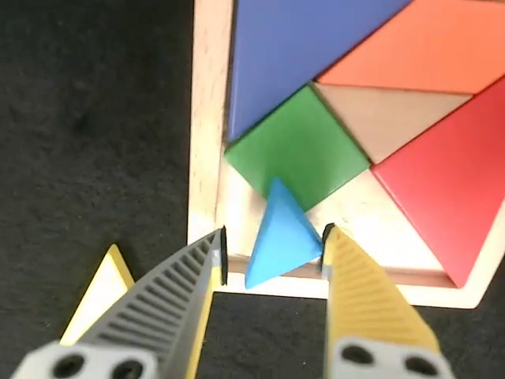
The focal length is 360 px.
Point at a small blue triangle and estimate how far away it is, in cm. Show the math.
Position in the image: (282, 230)
Opposite edges: (258, 232), (321, 250)
Apparent span = √((321 − 258)² + (250 − 232)²) = 66 px
True span ≈ 2.2 cm
Distance = focal length × true span ÷ apparent span = 360 × 2.2 ÷ 66 = 12.0 cm
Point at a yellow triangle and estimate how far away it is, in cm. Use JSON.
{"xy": [96, 298], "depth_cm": 15.6}
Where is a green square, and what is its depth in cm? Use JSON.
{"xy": [299, 150], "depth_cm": 11.7}
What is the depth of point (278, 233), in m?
0.12
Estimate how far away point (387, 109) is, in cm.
11.7
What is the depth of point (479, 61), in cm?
10.6
